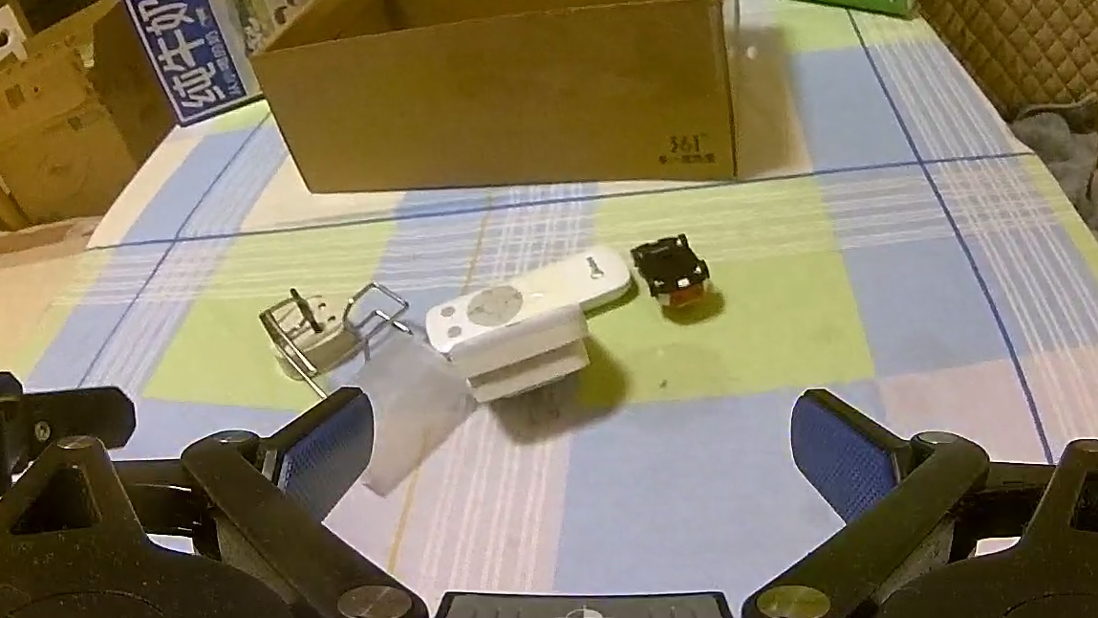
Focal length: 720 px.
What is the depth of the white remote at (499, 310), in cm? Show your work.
Physical size ~ 11.5 cm
Opposite edges: (428, 336), (627, 265)
Size in the image = sqrt((627 - 428)**2 + (336 - 265)**2) = 211 px
Depth = focal length * physical size / size in the image = 720 * 11.5 / 211 = 39.2 cm
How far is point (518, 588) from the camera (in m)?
0.266
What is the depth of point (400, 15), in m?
0.651
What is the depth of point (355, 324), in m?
0.416
